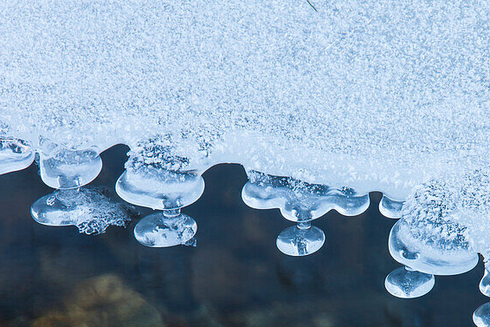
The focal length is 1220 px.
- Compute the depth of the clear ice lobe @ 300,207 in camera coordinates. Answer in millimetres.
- 971 mm
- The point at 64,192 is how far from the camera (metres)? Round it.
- 1.01 m
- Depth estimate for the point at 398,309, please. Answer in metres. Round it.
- 0.96 m
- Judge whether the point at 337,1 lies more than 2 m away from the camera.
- no
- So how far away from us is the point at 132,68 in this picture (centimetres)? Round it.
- 103 cm
